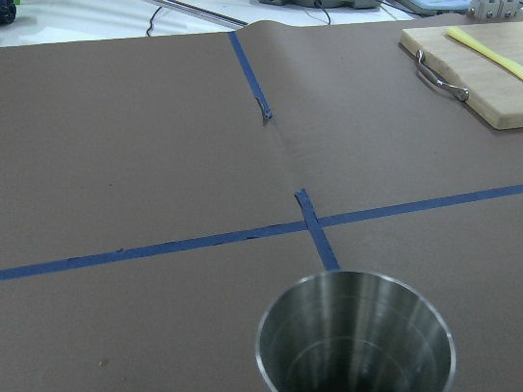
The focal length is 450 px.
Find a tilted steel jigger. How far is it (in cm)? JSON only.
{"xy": [355, 350], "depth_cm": 21.0}
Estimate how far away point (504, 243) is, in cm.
32.4
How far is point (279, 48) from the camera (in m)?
0.57
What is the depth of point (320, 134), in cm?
42.5
